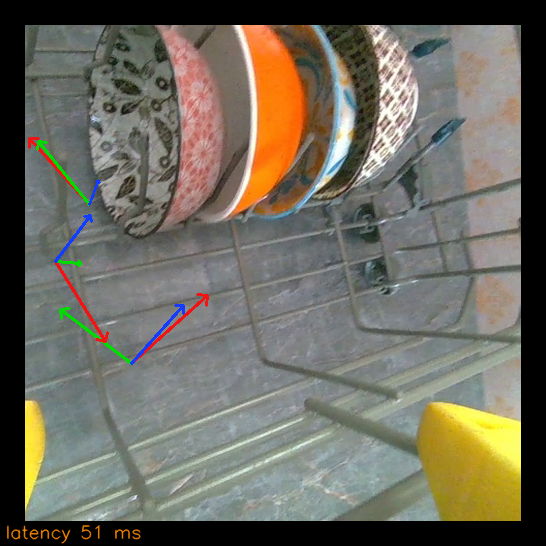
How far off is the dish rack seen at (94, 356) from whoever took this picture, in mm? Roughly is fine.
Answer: Roughly 272mm from the viewpoint.
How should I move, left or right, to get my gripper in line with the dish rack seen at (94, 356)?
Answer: Left, judging by the image.
